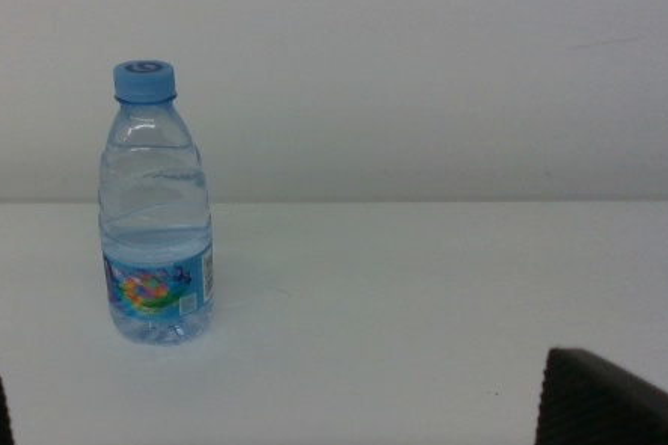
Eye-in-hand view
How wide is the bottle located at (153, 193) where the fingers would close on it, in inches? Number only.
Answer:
2.3
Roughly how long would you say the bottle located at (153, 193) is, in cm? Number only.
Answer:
16.0
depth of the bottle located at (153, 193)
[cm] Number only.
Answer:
36.2
